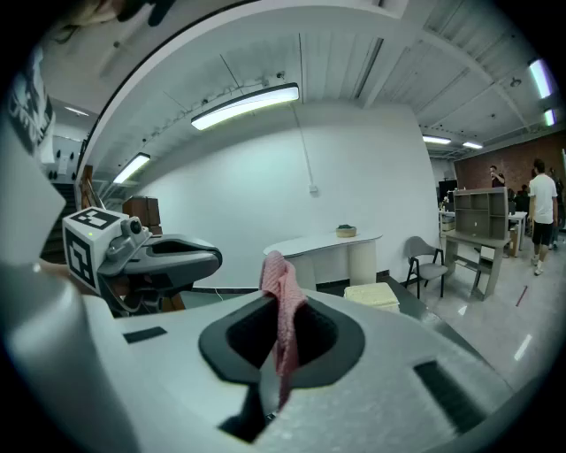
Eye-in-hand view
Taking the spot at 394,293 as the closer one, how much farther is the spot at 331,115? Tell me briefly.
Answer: Roughly 0.33m.
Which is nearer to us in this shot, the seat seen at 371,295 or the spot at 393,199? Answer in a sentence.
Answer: Pretty sure it's the seat seen at 371,295.
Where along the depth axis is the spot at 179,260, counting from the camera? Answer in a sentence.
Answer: I'd estimate 0.12m.
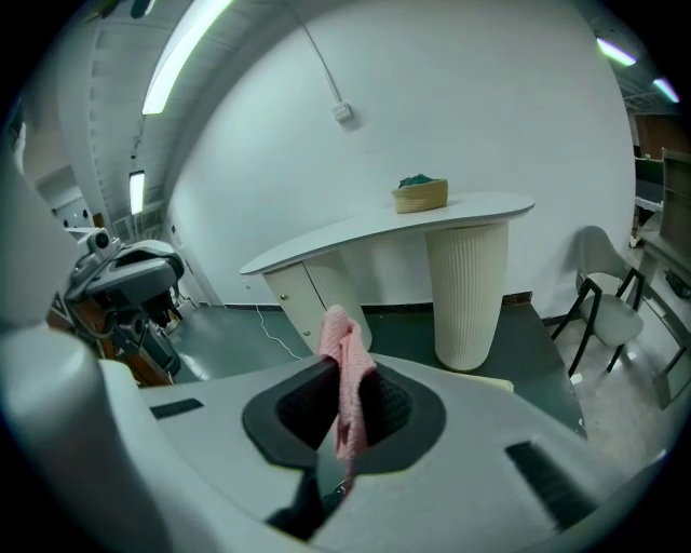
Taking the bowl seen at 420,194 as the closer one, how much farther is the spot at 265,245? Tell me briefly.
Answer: Roughly 0.92m.
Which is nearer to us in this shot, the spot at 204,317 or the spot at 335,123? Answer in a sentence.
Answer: Pretty sure it's the spot at 335,123.
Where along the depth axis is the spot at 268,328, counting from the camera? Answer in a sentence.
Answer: I'd estimate 1.55m.
